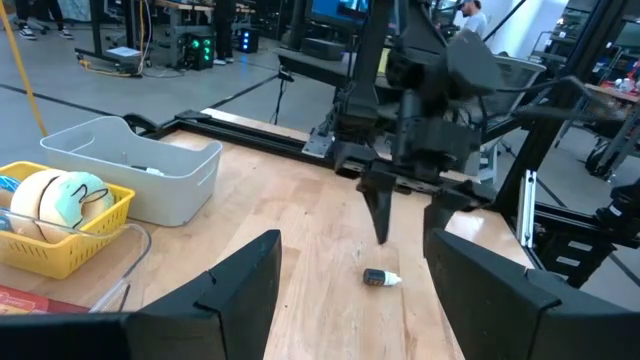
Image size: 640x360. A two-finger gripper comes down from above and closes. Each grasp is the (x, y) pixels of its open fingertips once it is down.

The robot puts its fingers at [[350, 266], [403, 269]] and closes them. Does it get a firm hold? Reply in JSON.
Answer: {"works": false, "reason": "misses"}

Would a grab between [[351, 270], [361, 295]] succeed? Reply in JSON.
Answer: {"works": false, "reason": "misses"}

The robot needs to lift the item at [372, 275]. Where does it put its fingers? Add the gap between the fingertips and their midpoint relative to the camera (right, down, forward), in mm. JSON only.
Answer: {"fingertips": [[378, 267], [385, 297]], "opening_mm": 53, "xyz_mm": [77, 128, 420]}

